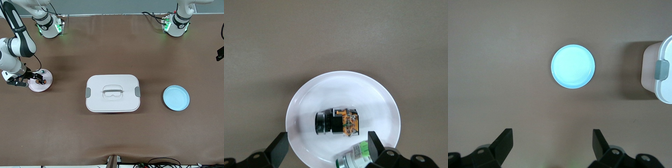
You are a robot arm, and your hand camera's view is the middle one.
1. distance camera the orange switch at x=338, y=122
207 mm
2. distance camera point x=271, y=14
209 mm
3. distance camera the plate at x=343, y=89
222 mm
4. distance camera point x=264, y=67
224 mm
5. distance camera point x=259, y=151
109 mm
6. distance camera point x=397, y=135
222 mm
